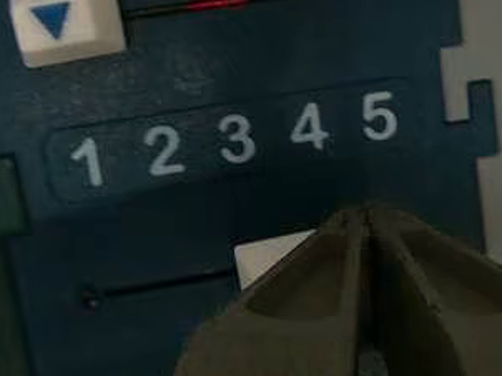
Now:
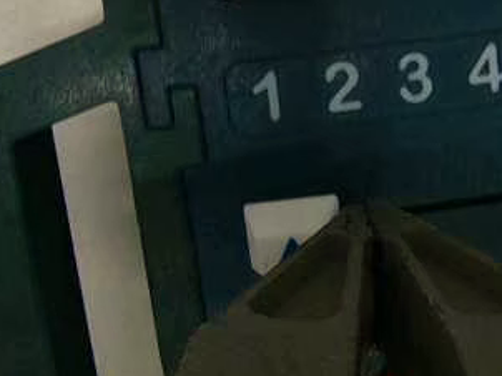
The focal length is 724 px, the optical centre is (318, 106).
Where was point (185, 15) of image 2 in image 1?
out of view
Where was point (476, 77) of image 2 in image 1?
[298, 135]
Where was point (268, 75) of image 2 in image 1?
[87, 142]
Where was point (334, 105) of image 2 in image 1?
[156, 169]
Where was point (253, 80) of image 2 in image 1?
[72, 147]
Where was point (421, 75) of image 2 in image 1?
[242, 136]
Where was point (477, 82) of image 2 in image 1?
[300, 140]
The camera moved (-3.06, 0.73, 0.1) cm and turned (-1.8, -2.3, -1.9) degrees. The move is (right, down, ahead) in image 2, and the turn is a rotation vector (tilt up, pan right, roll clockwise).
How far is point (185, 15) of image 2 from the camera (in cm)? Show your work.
Match in image 1: out of view, so can't triangulate
Depth ≈ 14.2 cm
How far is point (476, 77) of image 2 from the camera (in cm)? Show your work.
Match in image 1: (298, 135)
Lens distortion: small
With the camera's turn undone = (298, 135) rotated by (1.8, 2.3, 1.9) degrees = (326, 112)
Disparity in x = 326 - 476 = -150 px
Pixels from centre = 326 - 318 = 8 px
Depth = (focal length * move right - pixels from centre * move ahead) / disparity = (724 * (-3.06) - 8 * 0.1) / (-150) = (-2215.44 - 0.8) / (-150) = -2216.24 / (-150) = 14.8 cm
